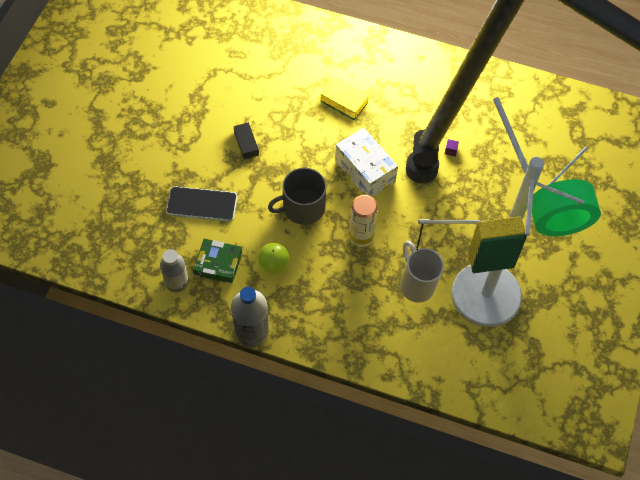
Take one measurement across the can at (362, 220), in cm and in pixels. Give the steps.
Actual size ≈ 5.1 cm
Opposite edges: (350, 219), (375, 222)
Size in the image = √((375 − 350)² + (222 − 219)²) = 25 px
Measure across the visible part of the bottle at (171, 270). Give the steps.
Actual size ≈ 4.7 cm
Opposite edges: (162, 273), (185, 267)
Size in the image = √((185 − 162)² + (273 − 267)²) = 24 px
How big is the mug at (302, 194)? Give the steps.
Actual size ≈ 11.7 cm
Opposite edges: (291, 220), (313, 169)
Size in the image = √((313 − 291)² + (220 − 169)²) = 56 px
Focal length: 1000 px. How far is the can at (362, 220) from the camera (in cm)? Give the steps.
Distance from the camera = focal length × actual size / size in the image = 1000 × 5.1 / 25 = 204.0 cm
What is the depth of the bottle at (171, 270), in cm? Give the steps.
Distance from the camera = focal length × actual size / size in the image = 1000 × 4.7 / 24 = 195.8 cm
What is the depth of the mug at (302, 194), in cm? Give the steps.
Distance from the camera = focal length × actual size / size in the image = 1000 × 11.7 / 56 = 208.9 cm
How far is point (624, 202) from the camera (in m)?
2.170
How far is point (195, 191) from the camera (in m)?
2.156
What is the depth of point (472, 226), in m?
2.136
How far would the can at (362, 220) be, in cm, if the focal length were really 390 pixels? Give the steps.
Distance from the camera = focal length × actual size / size in the image = 390 × 5.1 / 25 = 79.6 cm
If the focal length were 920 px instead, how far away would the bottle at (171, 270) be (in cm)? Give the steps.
Distance from the camera = focal length × actual size / size in the image = 920 × 4.7 / 24 = 180.2 cm
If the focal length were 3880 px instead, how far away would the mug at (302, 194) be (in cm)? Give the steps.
Distance from the camera = focal length × actual size / size in the image = 3880 × 11.7 / 56 = 810.6 cm
